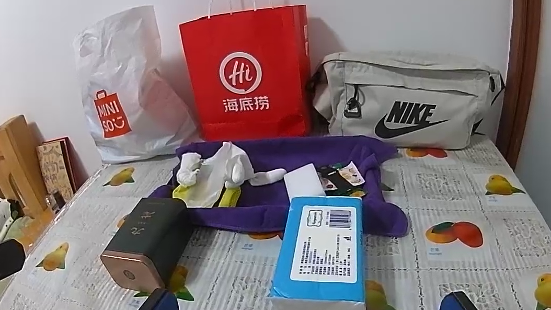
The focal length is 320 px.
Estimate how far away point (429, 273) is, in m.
0.366
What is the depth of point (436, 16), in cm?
58.2
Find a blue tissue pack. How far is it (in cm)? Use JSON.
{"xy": [321, 260], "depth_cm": 32.1}
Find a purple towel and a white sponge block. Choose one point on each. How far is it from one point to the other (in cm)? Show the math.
Purple towel: pixel (272, 213), depth ~ 42.7 cm
White sponge block: pixel (306, 181), depth ~ 46.5 cm
Offset across the image ~ 6.3 cm
Depth offset = 46.5 - 42.7 = 3.8 cm
Distance = sqrt(offset across the image**2 + depth offset**2) = sqrt(6.3**2 + 3.8**2) = 7.4 cm
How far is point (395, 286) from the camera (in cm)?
35.7
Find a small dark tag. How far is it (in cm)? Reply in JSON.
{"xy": [345, 177], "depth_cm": 49.9}
